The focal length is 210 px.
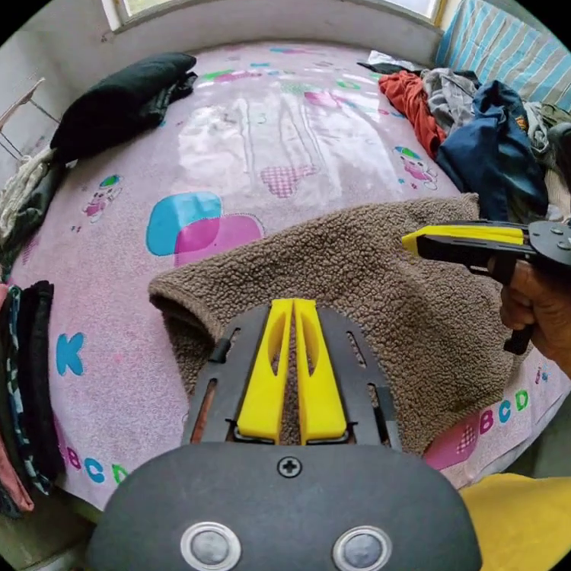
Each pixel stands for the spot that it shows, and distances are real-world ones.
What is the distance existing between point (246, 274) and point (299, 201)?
0.177 meters

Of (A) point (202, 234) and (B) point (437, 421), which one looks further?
(A) point (202, 234)

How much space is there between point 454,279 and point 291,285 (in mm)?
234

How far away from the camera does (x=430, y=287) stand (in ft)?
0.804

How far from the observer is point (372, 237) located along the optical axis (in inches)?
9.92

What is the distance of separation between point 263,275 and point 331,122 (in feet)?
1.548

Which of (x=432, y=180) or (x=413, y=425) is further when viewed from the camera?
(x=432, y=180)

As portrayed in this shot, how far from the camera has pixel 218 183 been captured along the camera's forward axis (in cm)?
36.3

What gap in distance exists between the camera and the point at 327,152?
15.67 inches

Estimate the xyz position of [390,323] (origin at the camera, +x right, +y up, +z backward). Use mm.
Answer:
(118, -40, -221)

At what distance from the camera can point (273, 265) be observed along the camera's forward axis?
25.0 cm

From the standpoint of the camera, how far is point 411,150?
17.18 inches

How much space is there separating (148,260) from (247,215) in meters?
0.180

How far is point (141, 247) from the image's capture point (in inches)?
12.45

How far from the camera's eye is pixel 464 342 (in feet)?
0.728

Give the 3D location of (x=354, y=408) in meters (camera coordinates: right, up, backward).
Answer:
(0.024, -0.042, -0.064)

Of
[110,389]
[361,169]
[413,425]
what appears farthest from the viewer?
[361,169]

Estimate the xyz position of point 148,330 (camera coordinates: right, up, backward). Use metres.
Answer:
(-0.200, -0.061, -0.269)

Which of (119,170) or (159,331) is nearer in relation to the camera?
(159,331)

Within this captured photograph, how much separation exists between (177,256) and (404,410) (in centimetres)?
37.6

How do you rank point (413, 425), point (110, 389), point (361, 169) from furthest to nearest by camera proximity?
point (361, 169) → point (110, 389) → point (413, 425)

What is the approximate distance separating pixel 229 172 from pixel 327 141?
22.7cm

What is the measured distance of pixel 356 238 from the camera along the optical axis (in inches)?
9.88
